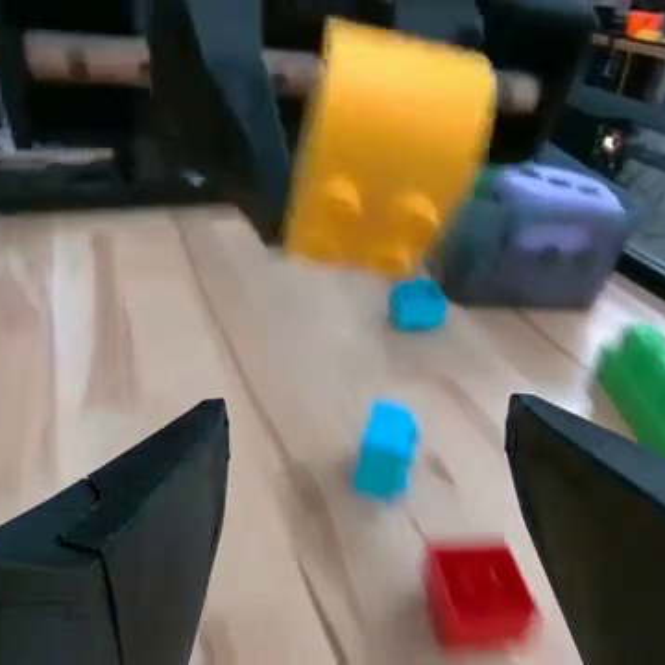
Estimate the straight-line distance from the gripper tips to the smaller blue brick at 414,298. [inches] Number only.

11.9

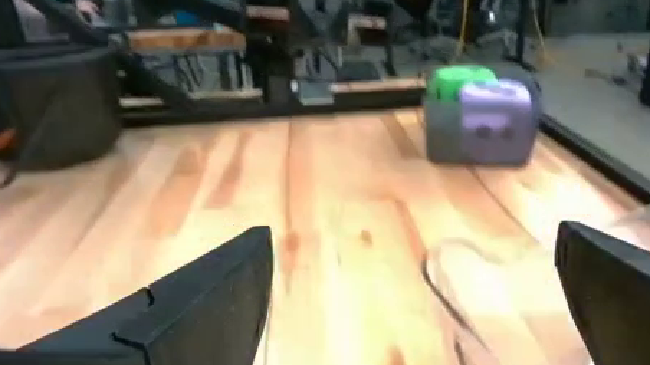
Estimate the straight-line distance from the gripper tips to the purple die. [inches] Number only.

17.5

